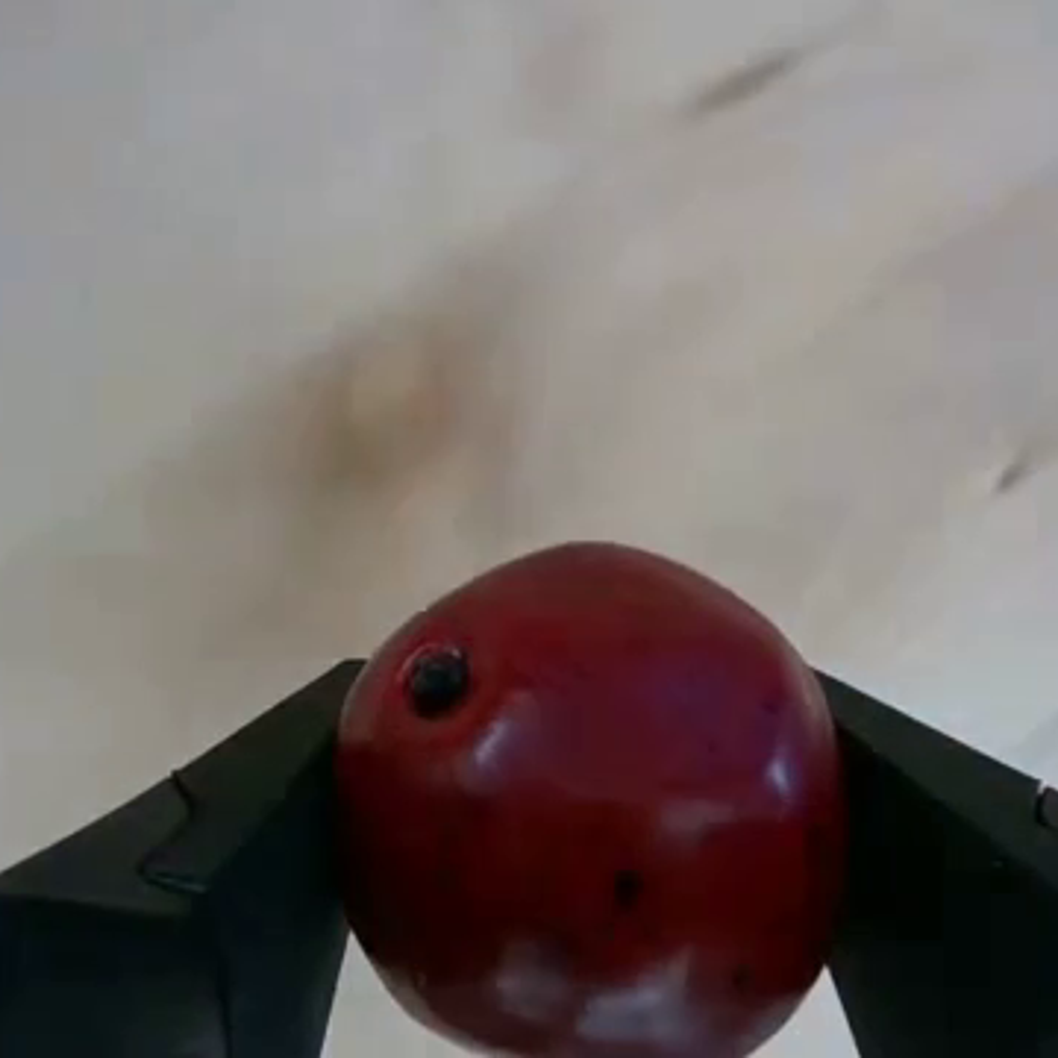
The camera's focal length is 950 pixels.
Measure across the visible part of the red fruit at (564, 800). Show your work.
Actual size ≈ 4.2 cm
Endpoints: (342, 800), (841, 800)
Size in the image = 841 - 342 = 499 px
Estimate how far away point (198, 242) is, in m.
0.14
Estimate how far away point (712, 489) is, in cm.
16.7
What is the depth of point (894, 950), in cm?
7.8
